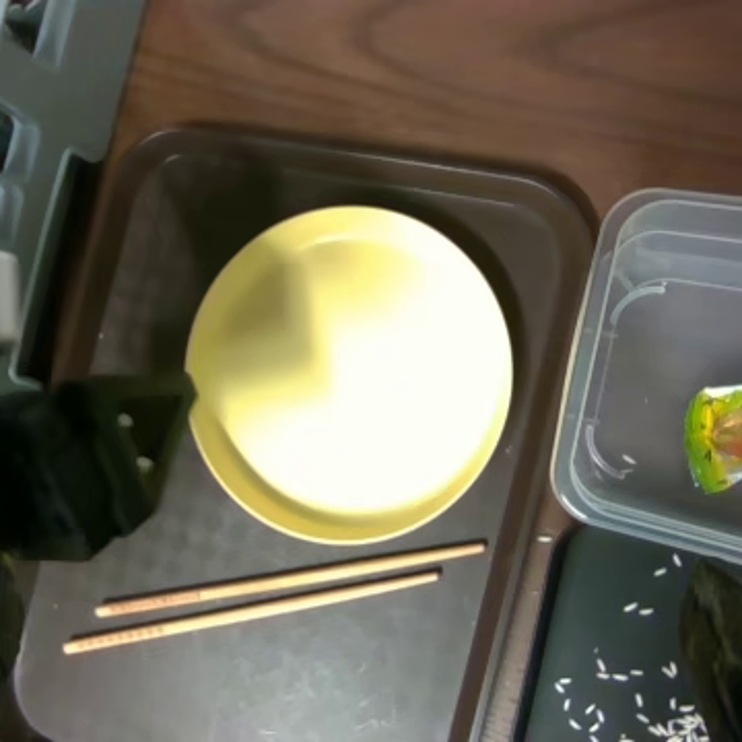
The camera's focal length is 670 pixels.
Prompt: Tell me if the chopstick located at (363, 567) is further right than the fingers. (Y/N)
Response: Y

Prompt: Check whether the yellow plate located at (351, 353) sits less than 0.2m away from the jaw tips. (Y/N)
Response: N

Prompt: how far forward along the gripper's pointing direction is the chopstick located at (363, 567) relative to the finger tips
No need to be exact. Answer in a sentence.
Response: The remaining forward travel before the fingers are even with the chopstick located at (363, 567) is 0.22m.

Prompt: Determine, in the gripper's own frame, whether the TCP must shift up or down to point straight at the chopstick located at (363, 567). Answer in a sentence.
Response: In the gripper's own frame, pointing straight at the chopstick located at (363, 567) requires the gripper to move down.

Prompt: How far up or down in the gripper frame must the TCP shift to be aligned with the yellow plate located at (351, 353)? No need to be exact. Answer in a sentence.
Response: In the end effector's frame, the vertical correction needed to align with the yellow plate located at (351, 353) is 0.08m down.

